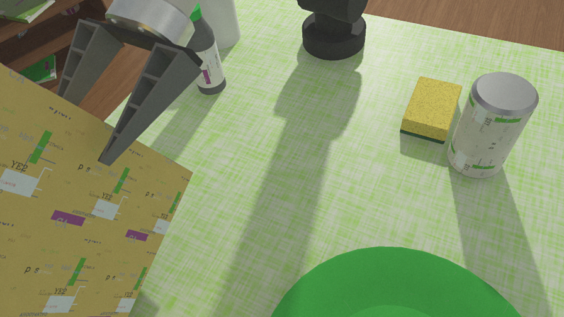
1. Out of the can at (491, 123) and the bottle at (208, 53), which one is the farther away?
The bottle
2. Out of the sponge at (430, 109) and point (4, 244), which one is the farther away?
The sponge at (430, 109)
3. Out of point (158, 34) and point (378, 158), which one is the farther away?
Point (378, 158)
4. Out of point (449, 133) and point (361, 39), which one is the farther away?
Point (361, 39)
5. How far from the camera would you say point (33, 250) is? Round it. Don't use digits.
Thirty-one centimetres
